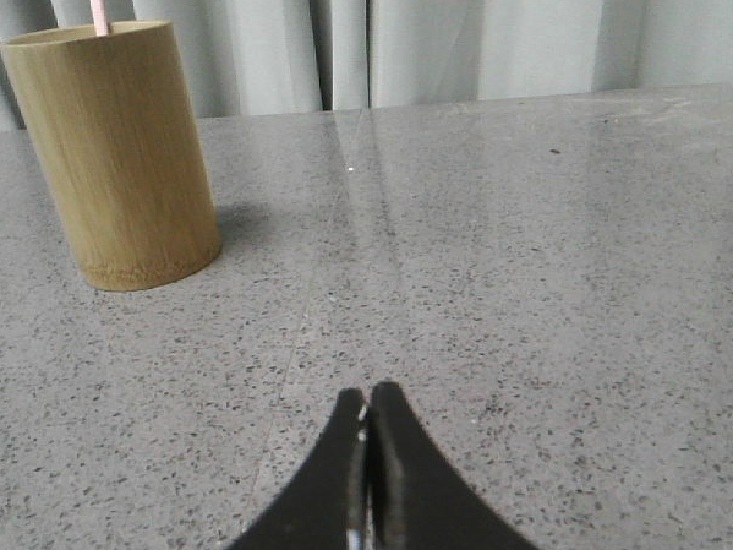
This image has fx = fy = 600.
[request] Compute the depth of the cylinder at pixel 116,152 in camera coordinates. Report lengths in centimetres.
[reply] 29.0 cm
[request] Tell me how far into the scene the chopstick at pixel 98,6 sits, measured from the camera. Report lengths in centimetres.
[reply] 32.2 cm
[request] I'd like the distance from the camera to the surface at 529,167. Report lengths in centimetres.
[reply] 44.9 cm
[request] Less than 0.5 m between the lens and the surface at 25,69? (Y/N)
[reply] Y
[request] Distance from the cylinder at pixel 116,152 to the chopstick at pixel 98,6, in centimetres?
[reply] 9.3 cm
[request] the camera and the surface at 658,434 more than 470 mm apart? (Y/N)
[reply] N
